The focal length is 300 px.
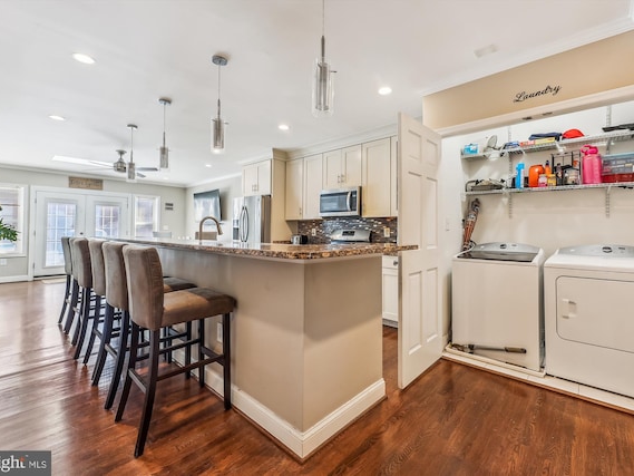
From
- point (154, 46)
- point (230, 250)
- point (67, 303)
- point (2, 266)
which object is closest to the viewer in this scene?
point (230, 250)

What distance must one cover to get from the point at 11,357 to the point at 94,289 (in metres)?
1.04

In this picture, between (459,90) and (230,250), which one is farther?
(459,90)

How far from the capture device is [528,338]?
233 centimetres

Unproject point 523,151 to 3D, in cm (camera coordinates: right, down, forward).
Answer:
(198, -83, 278)

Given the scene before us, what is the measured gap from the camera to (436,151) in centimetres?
251

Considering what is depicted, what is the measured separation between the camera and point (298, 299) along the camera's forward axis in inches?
61.1

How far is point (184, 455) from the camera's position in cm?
155

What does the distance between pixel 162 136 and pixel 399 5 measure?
3748mm

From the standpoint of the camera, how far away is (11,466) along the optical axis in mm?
1545

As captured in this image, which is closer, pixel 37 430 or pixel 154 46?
pixel 37 430

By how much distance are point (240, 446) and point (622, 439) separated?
209cm

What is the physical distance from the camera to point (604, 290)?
6.59ft

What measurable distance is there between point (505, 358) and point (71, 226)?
8745 mm

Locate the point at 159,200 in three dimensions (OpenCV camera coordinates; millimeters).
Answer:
(-4277, -1040, 8455)

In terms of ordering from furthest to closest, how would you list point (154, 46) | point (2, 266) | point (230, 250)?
point (2, 266)
point (154, 46)
point (230, 250)

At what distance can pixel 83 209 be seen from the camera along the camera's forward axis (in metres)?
7.33

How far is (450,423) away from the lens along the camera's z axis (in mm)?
1768

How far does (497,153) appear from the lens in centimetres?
283

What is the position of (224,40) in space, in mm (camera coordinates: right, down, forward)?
(-636, -1371, 2122)

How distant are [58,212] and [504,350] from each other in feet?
28.9

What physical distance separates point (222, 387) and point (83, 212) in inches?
288

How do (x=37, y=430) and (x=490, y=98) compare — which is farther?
(x=490, y=98)
